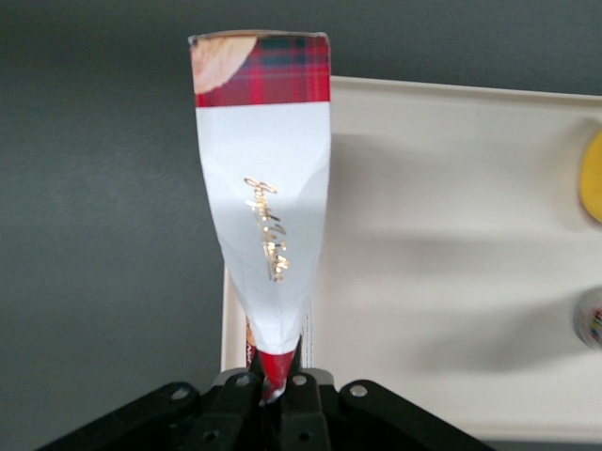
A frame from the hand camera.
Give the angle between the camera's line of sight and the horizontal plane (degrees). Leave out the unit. 85
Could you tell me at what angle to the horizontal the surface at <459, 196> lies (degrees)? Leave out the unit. 1
